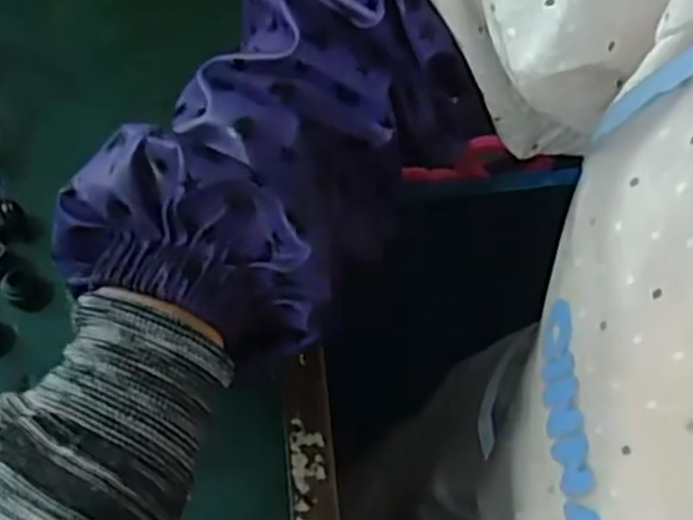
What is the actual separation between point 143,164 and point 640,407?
166 mm

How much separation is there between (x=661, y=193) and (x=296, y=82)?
0.131 metres

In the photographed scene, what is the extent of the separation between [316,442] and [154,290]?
0.126 metres

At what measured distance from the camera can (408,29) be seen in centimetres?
30.1

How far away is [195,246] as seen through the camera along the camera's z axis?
0.276m

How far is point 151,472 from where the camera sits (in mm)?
245

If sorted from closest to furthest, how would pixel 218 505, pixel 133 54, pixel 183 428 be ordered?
pixel 183 428 < pixel 218 505 < pixel 133 54

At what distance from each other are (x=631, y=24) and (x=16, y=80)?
0.349 meters

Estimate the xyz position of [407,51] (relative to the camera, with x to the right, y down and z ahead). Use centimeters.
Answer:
(2.1, -7.6, 31.2)

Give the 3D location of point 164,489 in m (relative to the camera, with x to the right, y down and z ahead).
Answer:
(-0.055, 0.069, 0.248)

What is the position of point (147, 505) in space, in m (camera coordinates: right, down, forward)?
(-0.059, 0.072, 0.242)

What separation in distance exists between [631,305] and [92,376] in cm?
15.8

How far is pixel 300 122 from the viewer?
0.297 meters

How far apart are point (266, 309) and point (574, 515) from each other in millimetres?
114

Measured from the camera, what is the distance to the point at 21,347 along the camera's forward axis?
0.384 m

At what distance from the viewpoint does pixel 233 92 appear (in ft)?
0.995

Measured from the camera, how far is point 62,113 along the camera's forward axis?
18.11 inches

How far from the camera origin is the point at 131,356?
26.2 centimetres

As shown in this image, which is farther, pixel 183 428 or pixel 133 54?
pixel 133 54

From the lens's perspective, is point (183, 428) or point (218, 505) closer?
point (183, 428)

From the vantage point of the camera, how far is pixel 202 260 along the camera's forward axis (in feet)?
0.905

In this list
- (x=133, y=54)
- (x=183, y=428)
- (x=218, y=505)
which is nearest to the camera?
(x=183, y=428)
